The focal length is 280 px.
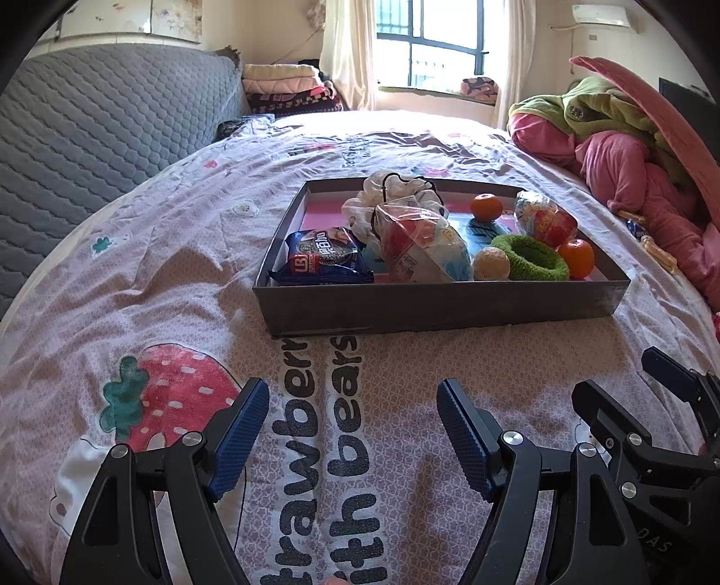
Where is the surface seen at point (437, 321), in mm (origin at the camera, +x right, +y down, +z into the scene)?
(51, 8, 169)

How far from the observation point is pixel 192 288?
0.706 feet

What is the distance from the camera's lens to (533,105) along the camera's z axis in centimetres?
68.7

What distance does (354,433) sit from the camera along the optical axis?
4.86 inches

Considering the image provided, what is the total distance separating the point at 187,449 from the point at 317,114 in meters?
1.700

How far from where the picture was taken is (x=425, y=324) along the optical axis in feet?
0.557

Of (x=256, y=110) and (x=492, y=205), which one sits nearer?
(x=492, y=205)

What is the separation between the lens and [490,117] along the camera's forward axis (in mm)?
2207

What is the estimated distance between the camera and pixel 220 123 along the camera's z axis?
1010 millimetres

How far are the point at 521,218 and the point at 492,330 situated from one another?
147 millimetres

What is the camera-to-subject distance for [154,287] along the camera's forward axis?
0.215m

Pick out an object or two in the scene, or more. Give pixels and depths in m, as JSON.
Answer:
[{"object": "snack packet", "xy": [322, 261], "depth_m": 0.180}]

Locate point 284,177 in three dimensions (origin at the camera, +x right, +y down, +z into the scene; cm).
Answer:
(-11.1, -20.4, 38.9)

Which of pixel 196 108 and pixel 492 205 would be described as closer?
pixel 492 205

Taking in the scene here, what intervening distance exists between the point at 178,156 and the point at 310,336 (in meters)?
0.994

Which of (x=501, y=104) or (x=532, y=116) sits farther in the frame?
(x=501, y=104)

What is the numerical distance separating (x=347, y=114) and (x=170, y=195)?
1.109 meters

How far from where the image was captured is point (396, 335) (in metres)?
0.168
